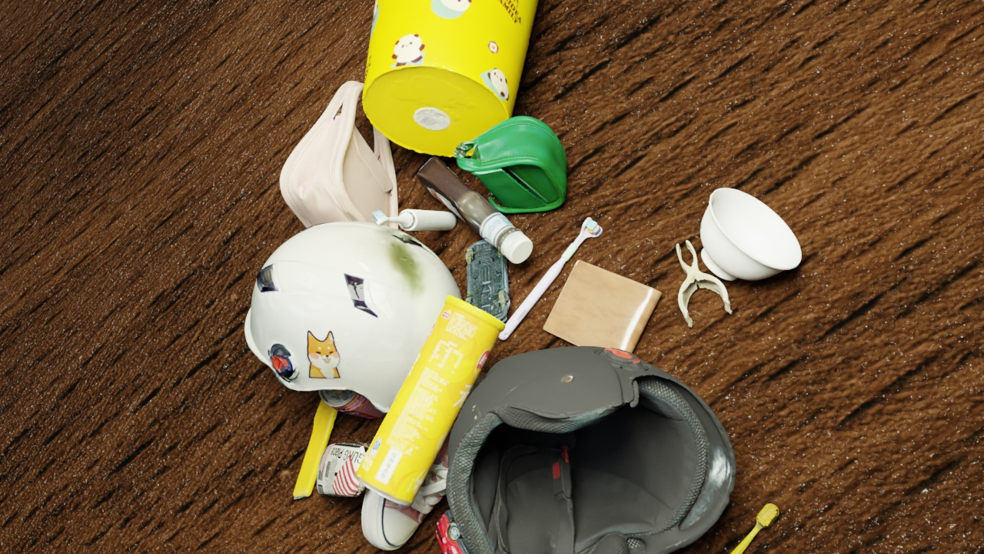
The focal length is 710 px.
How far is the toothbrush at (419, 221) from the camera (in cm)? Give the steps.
Edge pixels: (374, 219), (456, 219)
True size parallel to the image plane: about 10.1 cm
Size in the image = 456 - 374 = 82 px
Depth = focal length * true size / size in the image = 710 * 10.1 / 82 = 87.5 cm
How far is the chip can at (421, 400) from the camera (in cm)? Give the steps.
Edge pixels: (478, 307), (381, 494)
True size parallel to the image plane: about 22.2 cm
Size in the image = sqrt((478 - 381)^2 + (494 - 307)^2) = 211 px
Depth = focal length * true size / size in the image = 710 * 22.2 / 211 = 74.7 cm
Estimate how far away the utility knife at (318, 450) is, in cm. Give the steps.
Edge pixels: (328, 406), (299, 499)
True size parallel to the image plane: about 13.0 cm
Size in the image = sqrt((328 - 299)^2 + (499 - 406)^2) = 97 px
Depth = focal length * true size / size in the image = 710 * 13.0 / 97 = 95.2 cm
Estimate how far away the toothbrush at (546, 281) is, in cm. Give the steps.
Edge pixels: (598, 224), (498, 336)
True size parallel to the image plane: about 18.8 cm
Size in the image = sqrt((598 - 498)^2 + (336 - 224)^2) = 150 px
Depth = focal length * true size / size in the image = 710 * 18.8 / 150 = 89.0 cm
